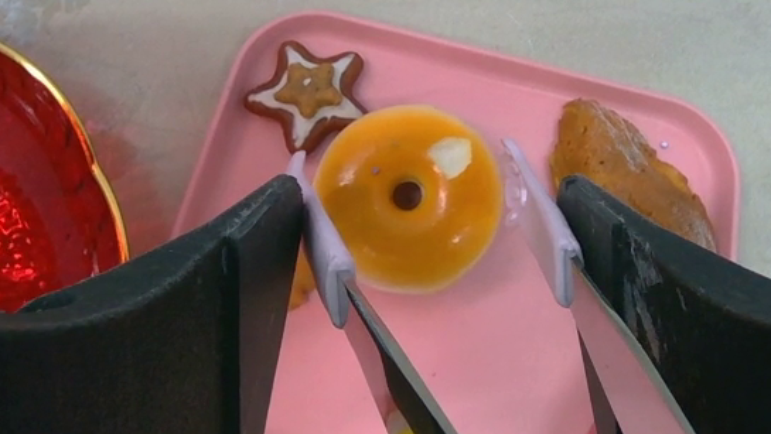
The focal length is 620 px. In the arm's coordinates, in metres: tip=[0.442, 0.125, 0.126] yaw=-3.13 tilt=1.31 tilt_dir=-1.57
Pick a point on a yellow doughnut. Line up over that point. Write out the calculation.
Yellow doughnut: pixel (409, 183)
Spot straight below the gripper: (417, 255)
Error right in the image ≈ -0.004 m
Error up in the image ≈ 0.026 m
Image right, in the arm's axes = (cos(yaw), sin(yaw)) = (cos(-3.13), sin(-3.13)) = (-1.000, -0.012)
Image up, in the arm's axes = (-sin(yaw), cos(yaw)) = (0.012, -1.000)
Move = error right × image right + error up × image up = -0.004 × (-1.000, -0.012) + 0.026 × (0.012, -1.000) = (0.004, -0.026) m
Target = tip + move = (0.442, 0.125) + (0.004, -0.026) = (0.446, 0.099) m
Length of the move = √(0.004² + (-0.026)²) = 0.026 m
Already lined up (within 0.02 m)? 0.026 ≥ 0.02, so no
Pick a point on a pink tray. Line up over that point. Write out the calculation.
Pink tray: pixel (488, 341)
Spot straight below the gripper: (417, 255)
Error right in the image ≈ 0.030 m
Error up in the image ≈ -0.026 m
Image right, in the arm's axes = (cos(yaw), sin(yaw)) = (cos(-3.13), sin(-3.13)) = (-1.000, -0.012)
Image up, in the arm's axes = (-sin(yaw), cos(yaw)) = (0.012, -1.000)
Move = error right × image right + error up × image up = 0.030 × (-1.000, -0.012) + (-0.026) × (0.012, -1.000) = (-0.030, 0.026) m
Target = tip + move = (0.442, 0.125) + (-0.030, 0.026) = (0.412, 0.151) m
Length of the move = √((-0.030)² + 0.026²) = 0.040 m
Already lined up (within 0.02 m)? 0.040 ≥ 0.02, so no
